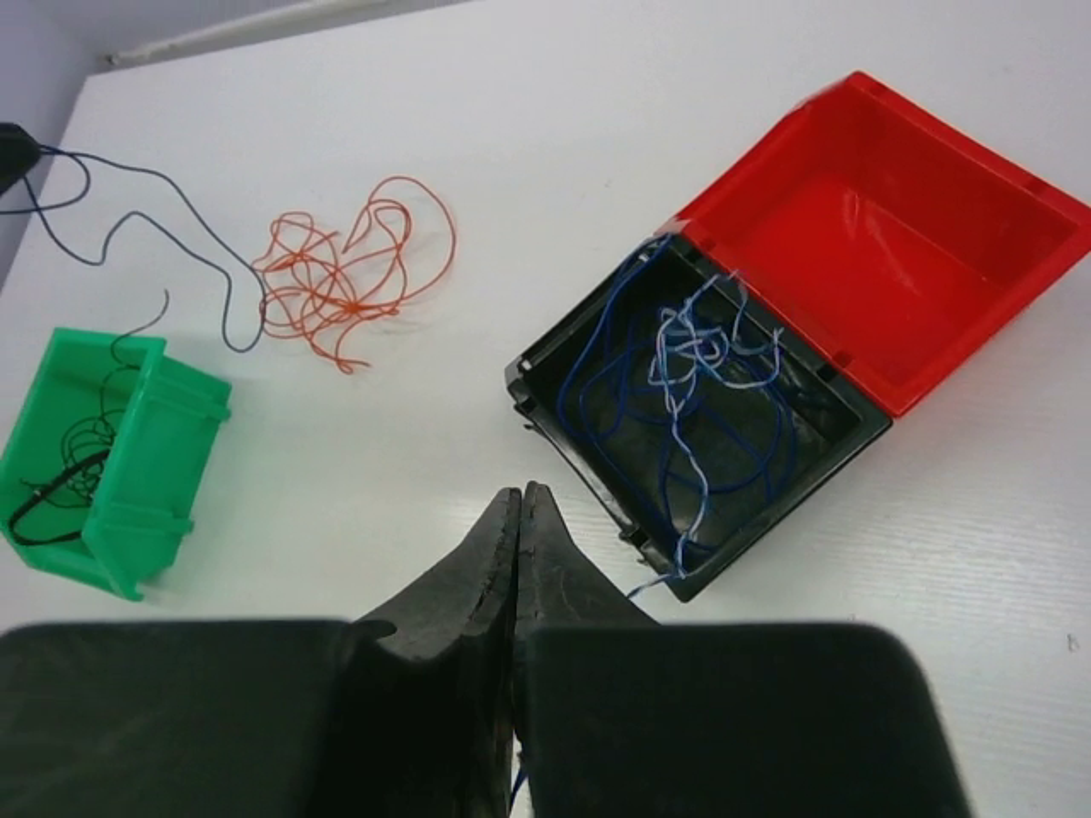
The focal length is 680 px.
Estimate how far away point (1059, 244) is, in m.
0.294
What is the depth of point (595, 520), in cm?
39.7
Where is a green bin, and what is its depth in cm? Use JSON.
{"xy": [167, 408], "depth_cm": 47.5}
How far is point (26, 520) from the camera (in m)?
0.490
